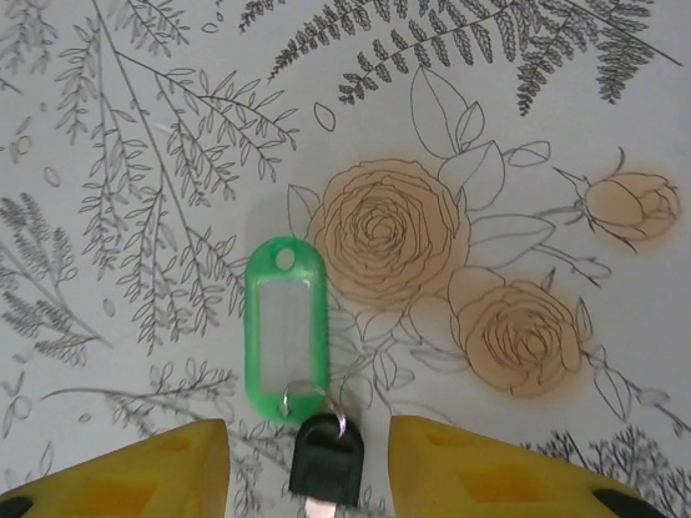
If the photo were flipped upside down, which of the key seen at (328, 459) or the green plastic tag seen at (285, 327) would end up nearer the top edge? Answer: the key
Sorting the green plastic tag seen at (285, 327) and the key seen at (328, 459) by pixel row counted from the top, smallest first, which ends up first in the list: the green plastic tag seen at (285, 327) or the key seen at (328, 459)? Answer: the green plastic tag
